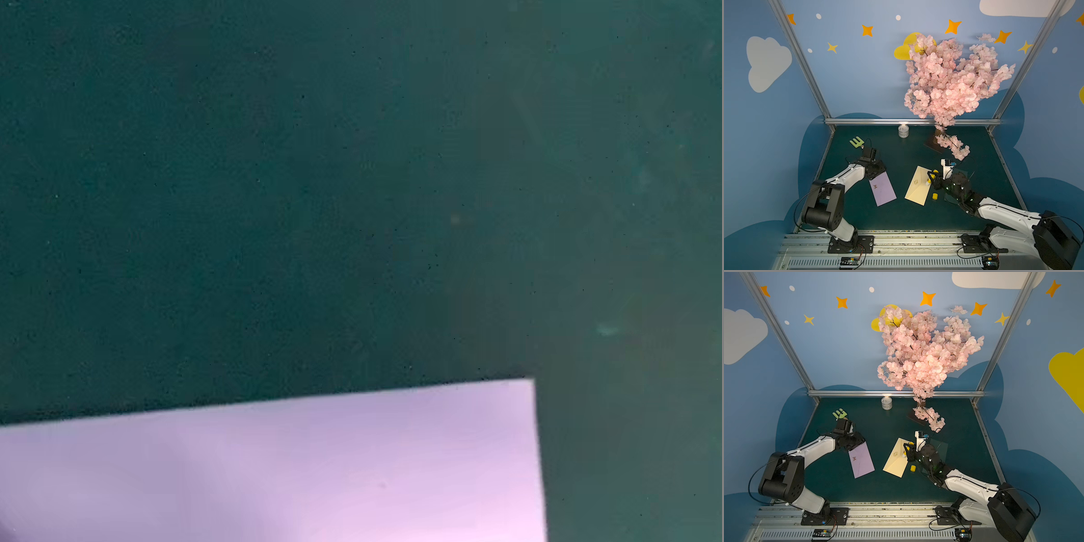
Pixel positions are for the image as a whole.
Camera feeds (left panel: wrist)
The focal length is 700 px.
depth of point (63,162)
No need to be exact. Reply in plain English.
Maybe 124 mm.
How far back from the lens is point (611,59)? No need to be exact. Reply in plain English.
Roughly 140 mm.
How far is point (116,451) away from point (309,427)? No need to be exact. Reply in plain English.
It's about 29 mm.
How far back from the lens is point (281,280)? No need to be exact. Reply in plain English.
It's about 128 mm away.
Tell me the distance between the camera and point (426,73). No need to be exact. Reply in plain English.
134 mm, roughly.
